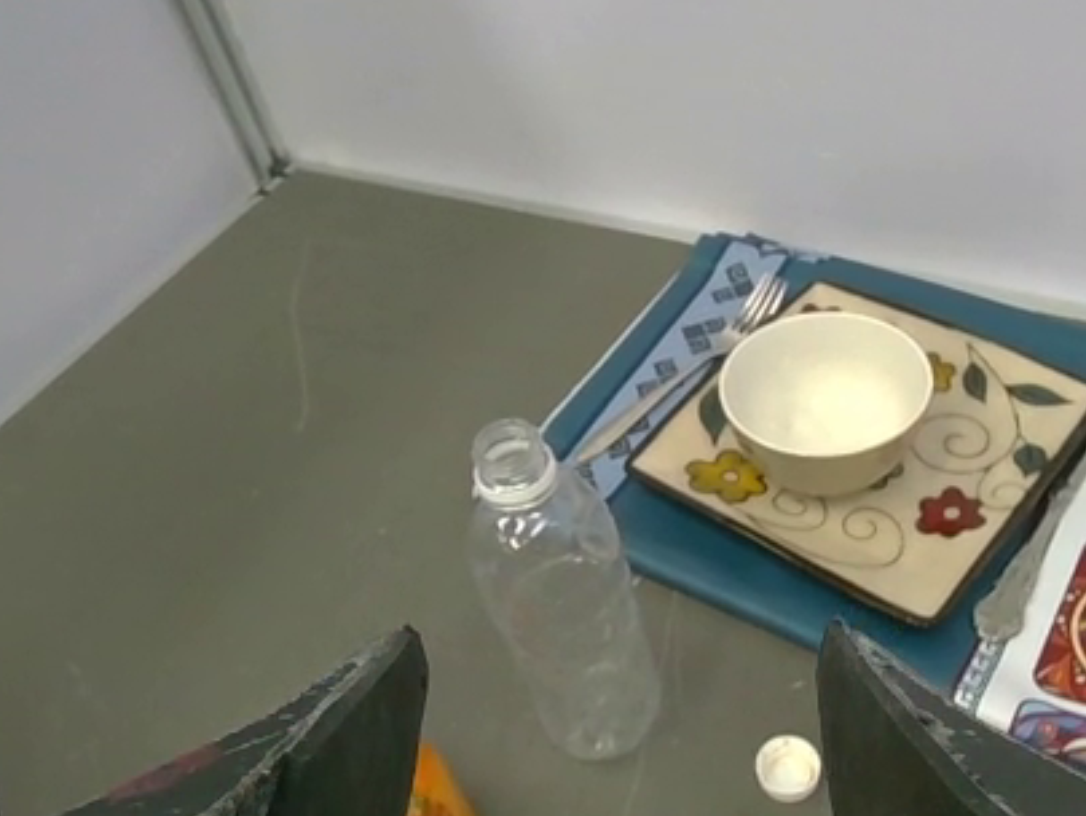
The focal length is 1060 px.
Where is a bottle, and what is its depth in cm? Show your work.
Pixel: (553, 578)
Edge pixels: (488, 611), (628, 567)
Size in pixels = √((628 − 488)² + (611 − 567)²) = 147 px
True size ≈ 6.2 cm
Distance from the camera = focal length × true size ÷ size in pixels = 1060 × 6.2 ÷ 147 = 44.7 cm
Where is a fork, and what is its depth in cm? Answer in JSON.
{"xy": [601, 441], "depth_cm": 67.5}
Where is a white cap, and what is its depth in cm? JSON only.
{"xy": [787, 766], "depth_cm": 51.0}
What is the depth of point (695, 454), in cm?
64.1
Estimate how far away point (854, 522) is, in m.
0.594
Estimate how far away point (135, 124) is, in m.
0.891
